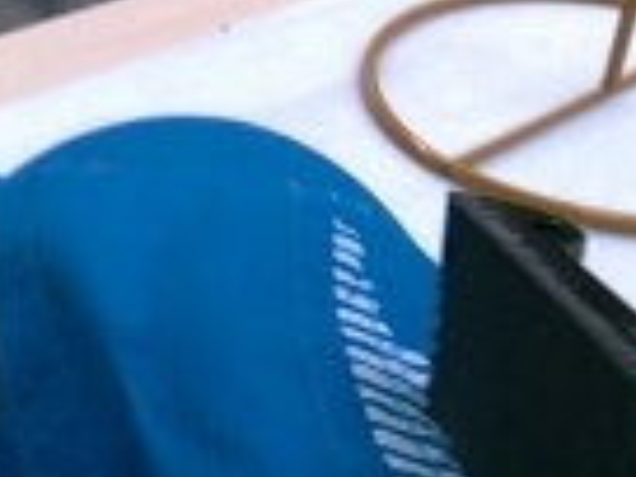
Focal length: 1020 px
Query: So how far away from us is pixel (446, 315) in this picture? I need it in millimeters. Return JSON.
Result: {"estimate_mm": 107}
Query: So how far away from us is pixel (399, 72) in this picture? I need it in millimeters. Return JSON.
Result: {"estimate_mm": 374}
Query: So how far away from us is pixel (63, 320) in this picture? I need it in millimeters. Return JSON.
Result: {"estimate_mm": 99}
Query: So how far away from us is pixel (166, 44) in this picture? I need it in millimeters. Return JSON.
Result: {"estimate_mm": 405}
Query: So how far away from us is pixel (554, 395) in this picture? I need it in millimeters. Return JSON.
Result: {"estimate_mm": 86}
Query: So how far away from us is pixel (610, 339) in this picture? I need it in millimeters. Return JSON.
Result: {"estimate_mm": 80}
